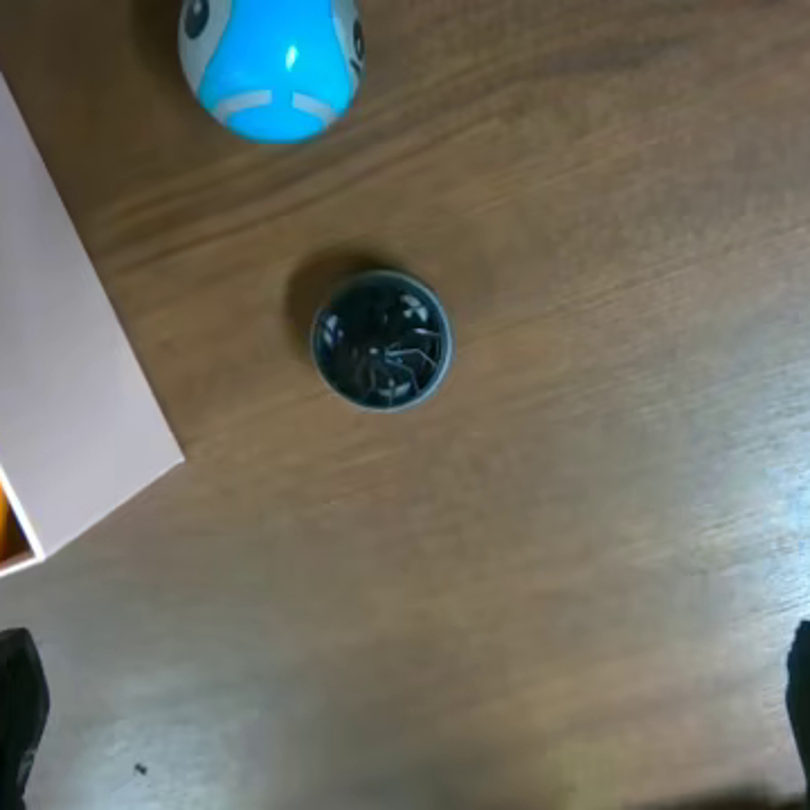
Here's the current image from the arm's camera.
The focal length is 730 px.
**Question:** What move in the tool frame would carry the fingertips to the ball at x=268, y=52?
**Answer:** Left 4.0 centimeters; up 7.6 centimeters; forward 17.1 centimeters.

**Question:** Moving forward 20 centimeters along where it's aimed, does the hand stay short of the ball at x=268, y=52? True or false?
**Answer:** False.

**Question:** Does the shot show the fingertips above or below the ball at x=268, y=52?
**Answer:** Below.

